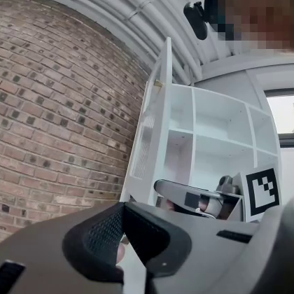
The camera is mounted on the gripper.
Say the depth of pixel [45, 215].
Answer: 32.8 centimeters.
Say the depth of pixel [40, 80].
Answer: 32.8 centimeters.
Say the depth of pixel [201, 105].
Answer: 73.4 centimeters.
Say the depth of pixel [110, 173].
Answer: 66.6 centimeters.
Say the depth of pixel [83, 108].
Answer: 53.5 centimeters.
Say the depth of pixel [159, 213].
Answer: 8.4 centimeters.
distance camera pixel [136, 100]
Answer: 90.2 centimeters.
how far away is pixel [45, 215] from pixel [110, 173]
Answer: 47.2 centimeters.
